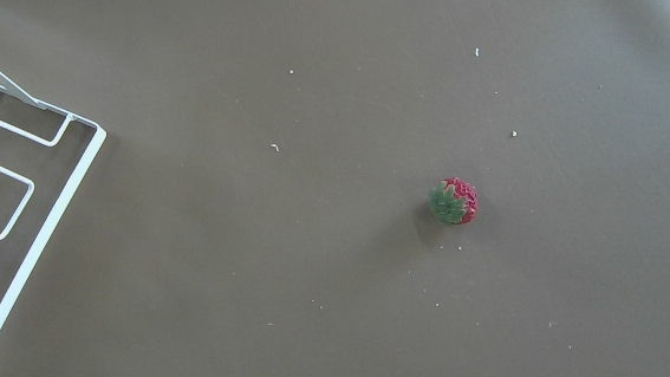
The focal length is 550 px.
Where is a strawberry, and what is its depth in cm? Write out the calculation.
Position in the image: (453, 197)
Edge pixels: (429, 200), (476, 200)
Size in pixels = 476 - 429 = 47 px
Actual size ≈ 3.1 cm
Distance from the camera = focal length × actual size / size in pixels = 550 × 3.1 / 47 = 36.3 cm
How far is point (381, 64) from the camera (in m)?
0.432
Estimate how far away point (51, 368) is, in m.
0.359
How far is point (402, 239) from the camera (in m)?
0.384
